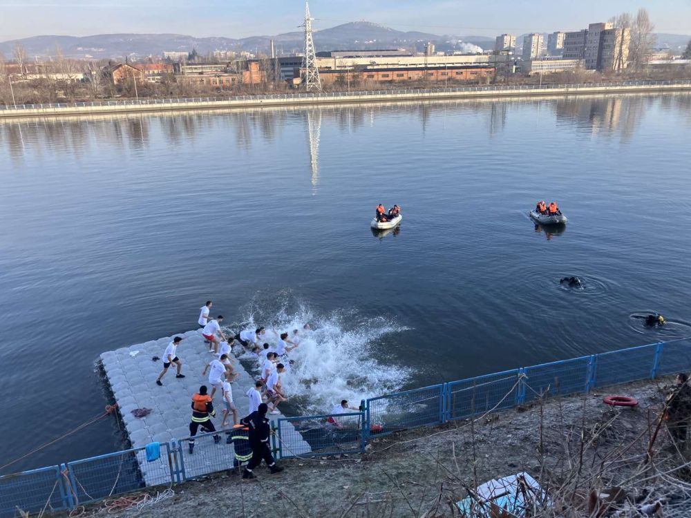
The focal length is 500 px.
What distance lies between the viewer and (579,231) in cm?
3294

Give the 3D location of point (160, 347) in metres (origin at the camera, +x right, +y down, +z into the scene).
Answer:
(-7.03, 3.38, 19.00)

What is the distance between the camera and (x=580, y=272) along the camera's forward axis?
1031 inches

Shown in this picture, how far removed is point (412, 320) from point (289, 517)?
41.3ft

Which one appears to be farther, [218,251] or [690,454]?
[218,251]

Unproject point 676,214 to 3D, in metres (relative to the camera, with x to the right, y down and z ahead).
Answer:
(23.84, -3.21, 36.03)

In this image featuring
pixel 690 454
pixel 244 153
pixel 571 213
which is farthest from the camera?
pixel 244 153

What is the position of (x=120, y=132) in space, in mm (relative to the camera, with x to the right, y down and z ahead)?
(-35720, -20137, 79375)

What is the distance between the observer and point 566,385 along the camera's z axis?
1547cm

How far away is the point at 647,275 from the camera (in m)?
26.0

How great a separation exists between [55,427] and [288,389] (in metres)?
7.42

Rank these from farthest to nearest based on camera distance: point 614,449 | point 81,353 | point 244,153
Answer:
1. point 244,153
2. point 81,353
3. point 614,449

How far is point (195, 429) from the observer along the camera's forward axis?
1323 centimetres

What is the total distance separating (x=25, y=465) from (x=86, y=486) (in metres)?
3.81

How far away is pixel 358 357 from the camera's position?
18.8m

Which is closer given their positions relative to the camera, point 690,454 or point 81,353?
point 690,454

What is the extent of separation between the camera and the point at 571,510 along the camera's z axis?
14.8 feet

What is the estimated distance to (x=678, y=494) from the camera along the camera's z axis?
4824 millimetres

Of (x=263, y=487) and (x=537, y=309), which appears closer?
(x=263, y=487)

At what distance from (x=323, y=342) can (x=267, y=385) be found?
4434mm

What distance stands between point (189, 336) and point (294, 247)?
12.4 m

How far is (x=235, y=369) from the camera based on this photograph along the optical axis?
17578mm

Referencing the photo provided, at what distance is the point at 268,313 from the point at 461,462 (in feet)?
41.2
